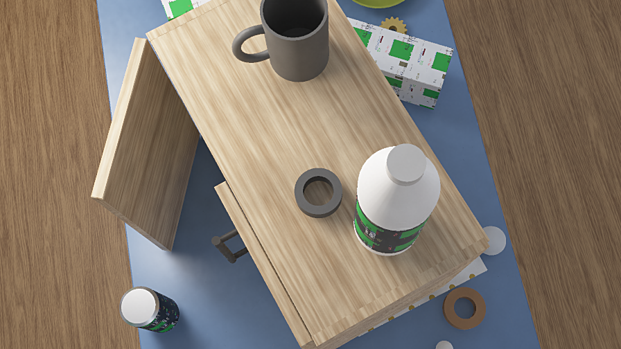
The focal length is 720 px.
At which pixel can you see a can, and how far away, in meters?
(148, 309), 0.937 meters

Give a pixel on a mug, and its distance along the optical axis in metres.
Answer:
[290,51], 0.724 metres

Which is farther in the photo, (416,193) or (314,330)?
(314,330)

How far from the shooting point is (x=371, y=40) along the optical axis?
3.535 feet

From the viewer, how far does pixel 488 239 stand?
743 millimetres

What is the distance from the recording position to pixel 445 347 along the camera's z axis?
3.337 ft

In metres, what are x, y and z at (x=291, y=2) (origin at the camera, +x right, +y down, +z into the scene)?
(-0.020, -0.181, 0.757)

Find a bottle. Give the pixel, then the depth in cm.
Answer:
[394, 199], 57.2 cm

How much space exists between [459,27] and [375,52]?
1.12 metres

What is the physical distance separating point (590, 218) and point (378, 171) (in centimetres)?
153.7

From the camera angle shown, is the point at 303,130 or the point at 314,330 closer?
the point at 314,330

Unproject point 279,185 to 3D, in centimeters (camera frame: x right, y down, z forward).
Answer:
(-3.3, 1.2, 76.7)

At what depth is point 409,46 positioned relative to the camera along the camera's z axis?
1073mm

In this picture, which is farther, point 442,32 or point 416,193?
point 442,32

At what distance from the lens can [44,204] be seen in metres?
2.00

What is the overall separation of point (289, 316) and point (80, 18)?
1.69 metres

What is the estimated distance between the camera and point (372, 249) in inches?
28.74

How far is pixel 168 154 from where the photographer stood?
3.222ft

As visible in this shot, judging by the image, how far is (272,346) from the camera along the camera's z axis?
1050 millimetres

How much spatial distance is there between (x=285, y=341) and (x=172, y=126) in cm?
35.3
